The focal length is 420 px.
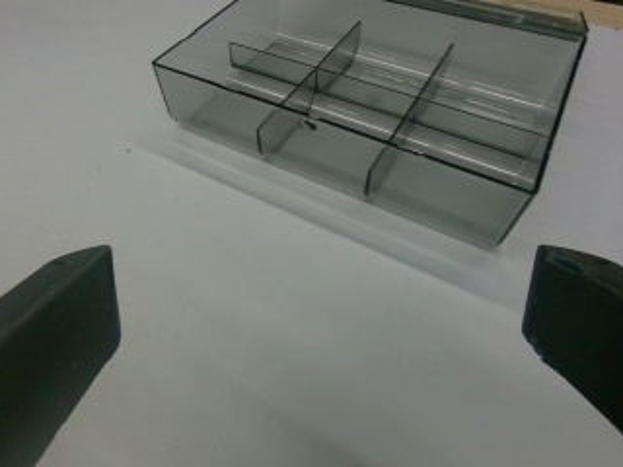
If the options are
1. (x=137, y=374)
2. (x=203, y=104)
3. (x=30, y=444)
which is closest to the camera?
(x=30, y=444)

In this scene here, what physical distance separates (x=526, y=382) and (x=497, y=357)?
0.040 ft

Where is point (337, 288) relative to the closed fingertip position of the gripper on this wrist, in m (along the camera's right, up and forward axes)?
(0.011, -0.015, 0.067)

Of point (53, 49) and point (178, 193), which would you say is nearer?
point (178, 193)

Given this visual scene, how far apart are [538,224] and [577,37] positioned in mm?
101

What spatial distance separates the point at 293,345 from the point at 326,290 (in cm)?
2.8

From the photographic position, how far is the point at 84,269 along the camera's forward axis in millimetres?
75

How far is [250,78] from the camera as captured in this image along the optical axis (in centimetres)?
25.9

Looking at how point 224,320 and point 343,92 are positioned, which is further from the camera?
point 343,92

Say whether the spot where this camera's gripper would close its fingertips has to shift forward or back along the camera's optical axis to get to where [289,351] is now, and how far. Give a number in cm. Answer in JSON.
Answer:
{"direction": "forward", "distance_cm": 4.9}

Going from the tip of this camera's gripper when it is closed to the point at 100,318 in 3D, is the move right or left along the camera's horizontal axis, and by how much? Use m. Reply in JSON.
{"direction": "left", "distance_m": 0.041}

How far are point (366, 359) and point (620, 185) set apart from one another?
16.1 centimetres

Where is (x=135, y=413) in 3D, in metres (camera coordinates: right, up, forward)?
(-0.063, -0.064, 0.145)

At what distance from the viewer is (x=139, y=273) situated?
18.0cm

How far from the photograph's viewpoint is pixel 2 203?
0.668 feet

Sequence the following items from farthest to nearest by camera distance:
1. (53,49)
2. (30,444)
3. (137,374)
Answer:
(53,49), (137,374), (30,444)

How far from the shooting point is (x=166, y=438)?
0.141 meters

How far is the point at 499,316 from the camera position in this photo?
0.175m

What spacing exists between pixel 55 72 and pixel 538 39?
300 millimetres

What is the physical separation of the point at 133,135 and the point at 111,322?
182 mm

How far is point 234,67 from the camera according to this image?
10.25 inches

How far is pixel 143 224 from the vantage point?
0.197 metres

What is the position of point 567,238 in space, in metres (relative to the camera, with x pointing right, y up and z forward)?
(0.115, -0.002, 0.200)

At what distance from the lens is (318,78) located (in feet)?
0.787

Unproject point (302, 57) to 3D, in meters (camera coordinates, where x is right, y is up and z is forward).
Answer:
(-0.006, 0.118, 0.283)

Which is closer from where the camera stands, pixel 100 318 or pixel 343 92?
pixel 100 318

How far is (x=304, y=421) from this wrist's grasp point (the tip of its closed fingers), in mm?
66
